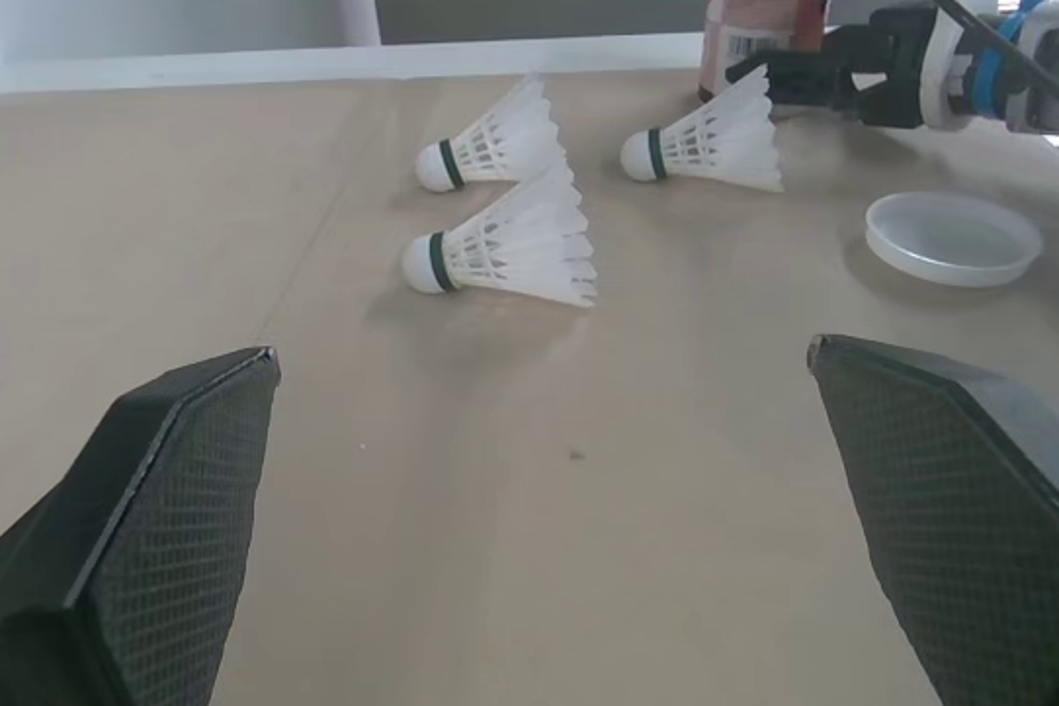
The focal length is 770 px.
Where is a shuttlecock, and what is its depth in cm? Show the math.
Location: (526, 245)
Edges: (430, 234), (585, 234)
Span in the image = 585 - 430 = 155 px
Actual span ≈ 6.4 cm
Depth = focal length * actual span / span in the image = 770 * 6.4 / 155 = 31.8 cm
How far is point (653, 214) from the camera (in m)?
0.379
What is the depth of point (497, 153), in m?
0.394
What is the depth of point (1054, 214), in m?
0.358
